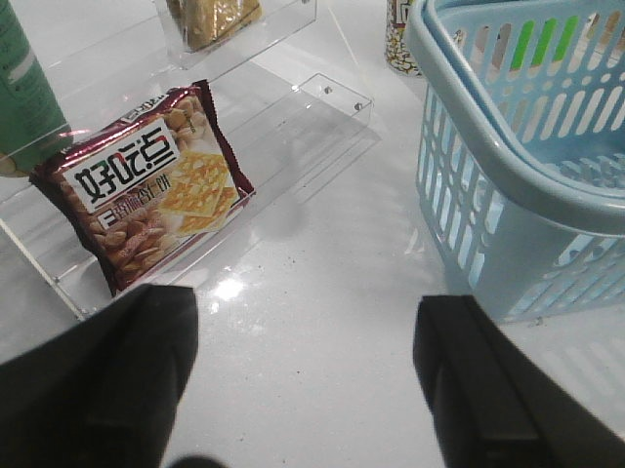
the spot at pixel (523, 390) depth from viewpoint - 7.8 centimetres
the spot at pixel (392, 209) vs the spot at pixel (495, 370) farther - the spot at pixel (392, 209)
camera depth of the spot at pixel (458, 125) - 27.5 centimetres
farther target (the spot at pixel (12, 149), the spot at pixel (378, 77)) - the spot at pixel (378, 77)
camera-to-spot at pixel (511, 348) distance - 8.9 centimetres
